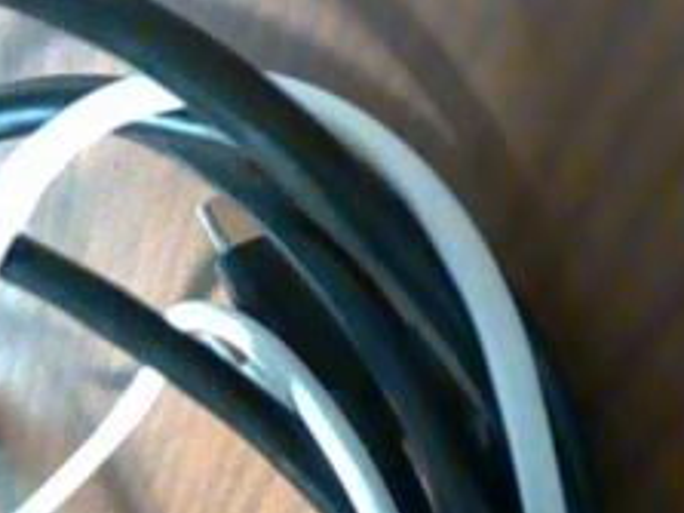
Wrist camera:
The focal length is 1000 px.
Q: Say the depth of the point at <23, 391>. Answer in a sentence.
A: Its depth is about 18.8 cm.
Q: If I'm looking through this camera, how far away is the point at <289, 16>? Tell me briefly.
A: Depth: 10.6 cm.
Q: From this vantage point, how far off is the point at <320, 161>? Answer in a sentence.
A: It's roughly 8.6 cm from the lens.
